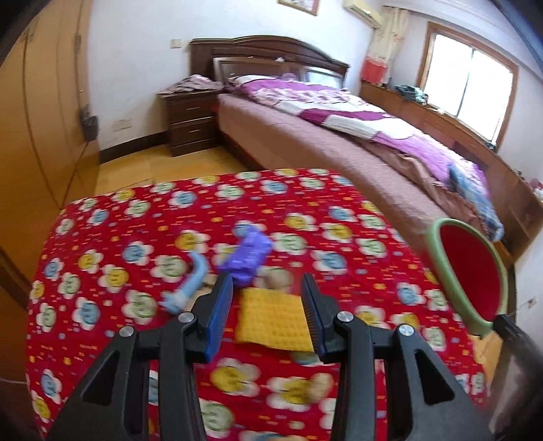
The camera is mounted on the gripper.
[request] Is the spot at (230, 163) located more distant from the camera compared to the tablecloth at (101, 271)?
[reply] yes
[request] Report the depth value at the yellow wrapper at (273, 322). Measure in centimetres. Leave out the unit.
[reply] 16.6
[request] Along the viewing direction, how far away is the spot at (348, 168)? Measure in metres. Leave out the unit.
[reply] 0.734
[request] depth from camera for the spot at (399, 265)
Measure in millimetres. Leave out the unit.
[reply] 240
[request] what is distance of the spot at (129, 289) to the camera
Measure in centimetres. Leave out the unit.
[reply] 17.9
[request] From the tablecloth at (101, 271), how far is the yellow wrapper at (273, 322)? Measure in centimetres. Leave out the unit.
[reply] 20.7
